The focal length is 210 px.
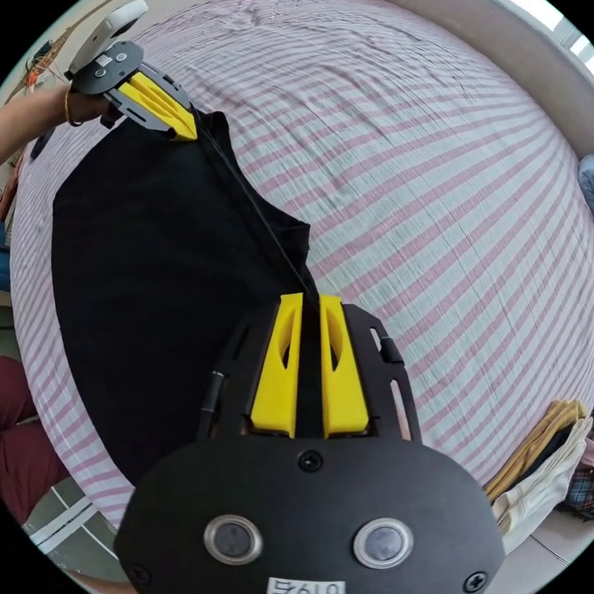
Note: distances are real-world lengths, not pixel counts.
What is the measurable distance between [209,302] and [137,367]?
0.140 m

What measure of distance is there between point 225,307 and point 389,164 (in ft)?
0.953

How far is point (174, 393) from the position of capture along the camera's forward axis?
0.218 meters

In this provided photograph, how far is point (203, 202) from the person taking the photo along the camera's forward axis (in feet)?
0.818

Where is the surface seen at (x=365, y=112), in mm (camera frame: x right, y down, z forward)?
(107, -306, 256)

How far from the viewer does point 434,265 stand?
233mm

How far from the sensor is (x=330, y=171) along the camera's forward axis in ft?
0.821

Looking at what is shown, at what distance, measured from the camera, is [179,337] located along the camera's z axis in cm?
22.6

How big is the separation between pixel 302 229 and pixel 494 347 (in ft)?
1.071

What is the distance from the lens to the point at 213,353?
220 mm

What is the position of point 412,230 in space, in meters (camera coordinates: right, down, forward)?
(0.148, -0.087, 0.238)

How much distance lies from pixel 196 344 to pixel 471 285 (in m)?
0.365

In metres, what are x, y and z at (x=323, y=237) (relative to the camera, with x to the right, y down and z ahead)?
(0.031, -0.071, 0.245)

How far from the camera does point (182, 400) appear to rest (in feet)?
0.713

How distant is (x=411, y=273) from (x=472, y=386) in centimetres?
19.3

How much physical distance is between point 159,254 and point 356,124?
349 mm

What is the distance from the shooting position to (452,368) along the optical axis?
22.2 centimetres

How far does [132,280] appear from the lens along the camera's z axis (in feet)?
0.807
